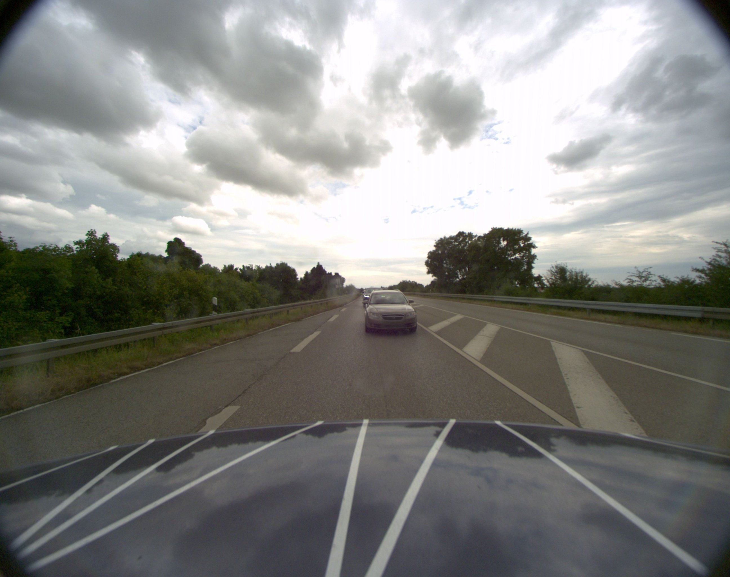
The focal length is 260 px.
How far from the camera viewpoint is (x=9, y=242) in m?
11.4

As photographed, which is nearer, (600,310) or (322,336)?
(322,336)

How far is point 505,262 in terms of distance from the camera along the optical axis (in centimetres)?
2790

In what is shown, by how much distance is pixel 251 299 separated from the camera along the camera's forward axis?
27679 millimetres

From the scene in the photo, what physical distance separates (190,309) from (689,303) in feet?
83.7

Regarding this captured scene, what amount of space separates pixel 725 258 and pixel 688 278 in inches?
42.1

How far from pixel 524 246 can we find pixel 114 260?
112ft

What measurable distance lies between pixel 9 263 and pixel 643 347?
23349 mm

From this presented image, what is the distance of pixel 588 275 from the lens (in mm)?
14378

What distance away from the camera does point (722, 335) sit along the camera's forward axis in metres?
6.87

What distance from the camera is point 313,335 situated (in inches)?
369

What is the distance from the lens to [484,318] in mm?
12719

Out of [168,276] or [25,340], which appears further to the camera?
[168,276]

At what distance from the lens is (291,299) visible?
191ft

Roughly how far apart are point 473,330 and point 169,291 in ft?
63.3

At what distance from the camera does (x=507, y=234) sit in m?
29.2

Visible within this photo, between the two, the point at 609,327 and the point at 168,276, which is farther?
the point at 168,276

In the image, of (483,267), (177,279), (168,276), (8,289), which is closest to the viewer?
(8,289)

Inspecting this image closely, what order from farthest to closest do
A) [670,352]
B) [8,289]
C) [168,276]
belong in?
[168,276] > [8,289] > [670,352]

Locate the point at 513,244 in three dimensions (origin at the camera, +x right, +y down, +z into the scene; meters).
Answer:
(16.23, -5.19, 28.25)

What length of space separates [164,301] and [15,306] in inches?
255

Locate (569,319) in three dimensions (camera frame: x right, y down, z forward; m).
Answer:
(9.25, 1.27, 11.71)

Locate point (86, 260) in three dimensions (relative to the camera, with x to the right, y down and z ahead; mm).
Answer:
(-14829, -1636, 13601)
